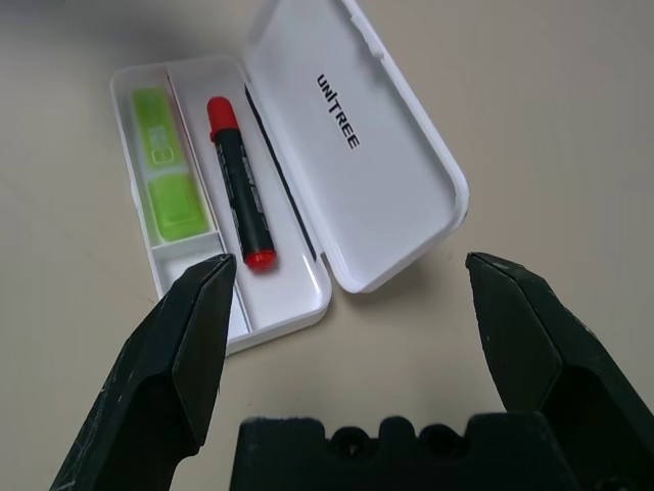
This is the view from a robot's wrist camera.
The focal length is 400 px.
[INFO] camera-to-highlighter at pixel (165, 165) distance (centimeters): 23.1
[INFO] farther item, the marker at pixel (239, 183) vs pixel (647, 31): pixel (647, 31)
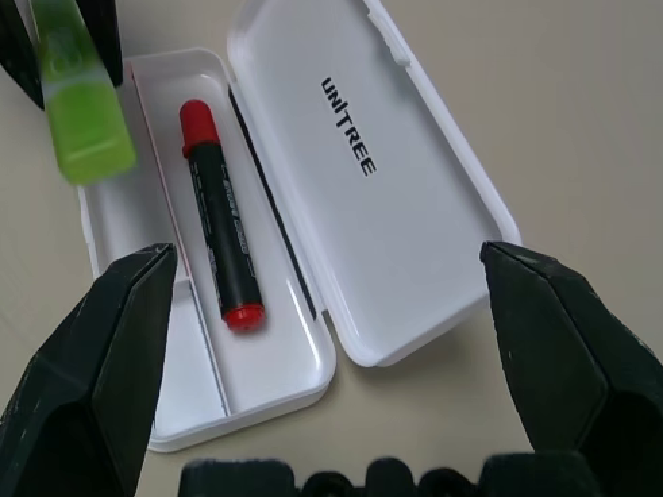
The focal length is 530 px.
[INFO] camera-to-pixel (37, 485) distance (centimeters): 6.7
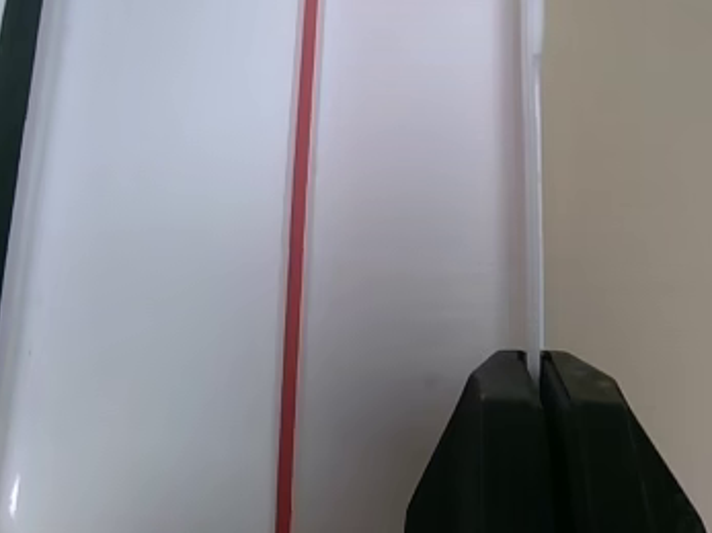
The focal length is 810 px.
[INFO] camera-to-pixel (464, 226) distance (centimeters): 13.0
